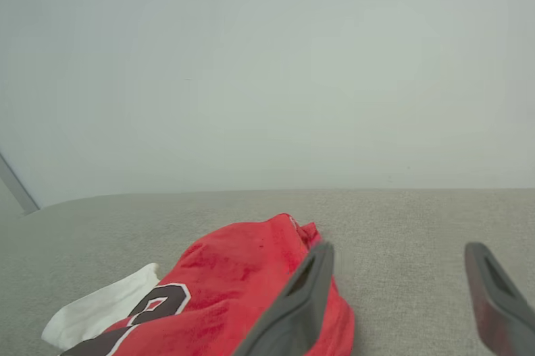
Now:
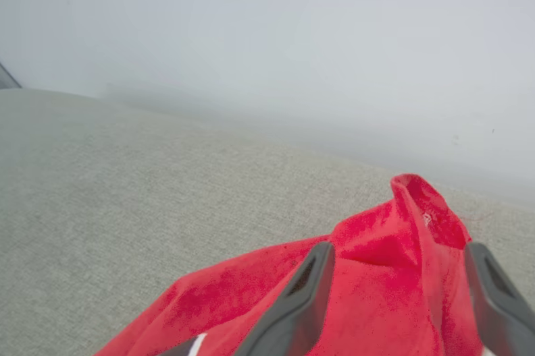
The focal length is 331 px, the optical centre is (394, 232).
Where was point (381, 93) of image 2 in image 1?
[344, 158]
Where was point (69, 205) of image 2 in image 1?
[187, 218]
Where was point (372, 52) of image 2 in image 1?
[336, 136]
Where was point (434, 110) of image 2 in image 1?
[376, 161]
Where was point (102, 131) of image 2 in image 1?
[182, 196]
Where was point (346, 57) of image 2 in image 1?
[321, 142]
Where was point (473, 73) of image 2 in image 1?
[392, 136]
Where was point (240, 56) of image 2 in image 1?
[254, 155]
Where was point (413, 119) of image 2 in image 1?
[365, 170]
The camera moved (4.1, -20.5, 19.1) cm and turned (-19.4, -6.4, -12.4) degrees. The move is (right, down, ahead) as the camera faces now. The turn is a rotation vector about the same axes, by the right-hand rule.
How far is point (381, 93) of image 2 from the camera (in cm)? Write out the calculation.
In image 1: (344, 158)
Lens distortion: small
Without the rotation = (344, 158) rotated by (19.4, 6.4, 12.4) degrees = (409, 20)
Shift in y = 20 - 93 = -73 px
Pixels from centre = 20 - 232 = -212 px
Depth = (focal length × move down - pixels from centre × move ahead) / shift = (331 × (-20.5) - (-212) × 19.1) / (-73) = (-6785.5 - (-4049.2)) / (-73) = -2736.3 / (-73) = 37.5 cm
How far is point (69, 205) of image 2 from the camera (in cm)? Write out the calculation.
In image 1: (187, 218)
Lens distortion: too large to triangulate
Estimated depth ≈ 24.3 cm
